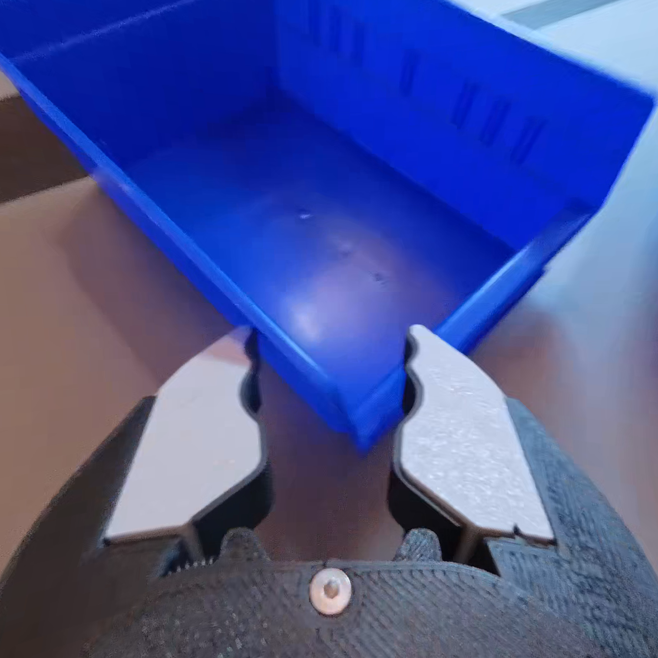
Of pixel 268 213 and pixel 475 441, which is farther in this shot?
pixel 268 213

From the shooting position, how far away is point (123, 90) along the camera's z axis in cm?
25.2

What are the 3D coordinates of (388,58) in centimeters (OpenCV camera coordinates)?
(3.9, -17.8, 24.5)

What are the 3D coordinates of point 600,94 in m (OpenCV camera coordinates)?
(0.132, -0.113, 0.177)

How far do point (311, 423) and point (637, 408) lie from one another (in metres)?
0.188

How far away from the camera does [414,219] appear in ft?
0.867

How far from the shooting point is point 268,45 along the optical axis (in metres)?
0.301

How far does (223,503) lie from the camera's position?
6.4cm

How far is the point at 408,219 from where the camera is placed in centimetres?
26.4

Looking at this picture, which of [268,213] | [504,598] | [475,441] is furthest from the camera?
[268,213]

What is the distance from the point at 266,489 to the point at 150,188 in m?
0.270

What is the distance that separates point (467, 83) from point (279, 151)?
14.7cm

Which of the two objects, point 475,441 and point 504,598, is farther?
point 475,441

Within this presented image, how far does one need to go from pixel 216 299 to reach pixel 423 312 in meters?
0.129

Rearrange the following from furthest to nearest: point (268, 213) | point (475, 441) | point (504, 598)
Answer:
point (268, 213), point (475, 441), point (504, 598)

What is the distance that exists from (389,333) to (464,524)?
0.162 m

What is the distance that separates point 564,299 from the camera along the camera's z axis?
0.772 feet

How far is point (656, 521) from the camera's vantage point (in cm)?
16.7

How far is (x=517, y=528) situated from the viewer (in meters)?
0.059

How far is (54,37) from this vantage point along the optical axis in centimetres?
21.5

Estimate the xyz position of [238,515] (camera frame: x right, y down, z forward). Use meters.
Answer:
(-0.018, 0.037, 0.068)
